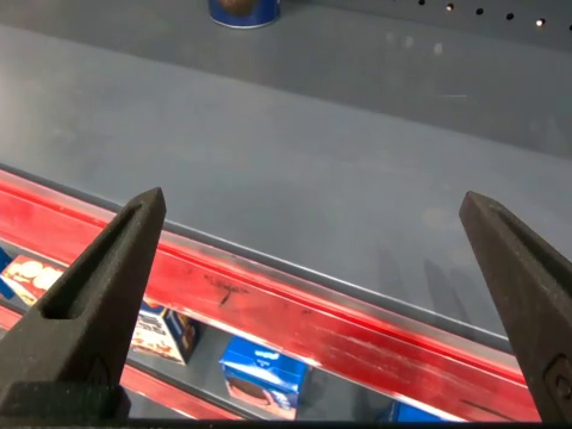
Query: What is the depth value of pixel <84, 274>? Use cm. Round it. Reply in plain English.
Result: Roughly 9 cm from the viewpoint.
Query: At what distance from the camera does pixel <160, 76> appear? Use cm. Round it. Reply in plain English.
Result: 28 cm, roughly.
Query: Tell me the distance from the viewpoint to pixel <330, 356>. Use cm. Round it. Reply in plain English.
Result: Depth: 19 cm.
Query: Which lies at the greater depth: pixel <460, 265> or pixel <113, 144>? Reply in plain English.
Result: Pixel <113, 144> is the farther one.
